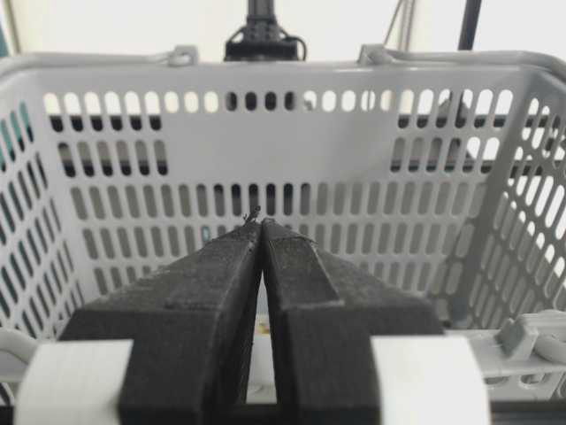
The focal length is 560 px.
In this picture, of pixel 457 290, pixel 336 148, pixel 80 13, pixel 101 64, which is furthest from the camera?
pixel 80 13

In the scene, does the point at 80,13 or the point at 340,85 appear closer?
the point at 340,85

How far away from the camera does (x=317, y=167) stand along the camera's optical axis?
0.475 m

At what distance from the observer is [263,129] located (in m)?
0.448

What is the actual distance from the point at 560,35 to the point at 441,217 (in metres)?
1.076

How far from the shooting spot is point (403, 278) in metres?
0.568

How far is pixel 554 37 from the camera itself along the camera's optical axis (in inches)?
53.53

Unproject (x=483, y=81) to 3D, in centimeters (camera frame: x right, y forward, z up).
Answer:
(15.8, 42.1, 9.5)

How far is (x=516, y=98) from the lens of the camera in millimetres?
437

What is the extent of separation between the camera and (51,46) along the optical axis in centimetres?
126.4

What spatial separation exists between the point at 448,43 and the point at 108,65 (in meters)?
1.072

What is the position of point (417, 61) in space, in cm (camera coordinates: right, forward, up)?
(10.7, 41.6, 10.9)

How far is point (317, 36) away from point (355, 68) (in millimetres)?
889

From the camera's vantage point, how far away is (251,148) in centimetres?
45.8

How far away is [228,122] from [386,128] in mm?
128

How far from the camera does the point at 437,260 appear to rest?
55.6 centimetres

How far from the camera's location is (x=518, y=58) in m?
0.414

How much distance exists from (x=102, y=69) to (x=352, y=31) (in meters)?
0.948

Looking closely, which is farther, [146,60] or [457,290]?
[457,290]

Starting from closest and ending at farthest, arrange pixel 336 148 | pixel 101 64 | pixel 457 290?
1. pixel 101 64
2. pixel 336 148
3. pixel 457 290

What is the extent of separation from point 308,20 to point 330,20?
0.160ft

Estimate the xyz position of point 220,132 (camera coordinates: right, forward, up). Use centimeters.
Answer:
(-4.1, 44.8, 6.1)
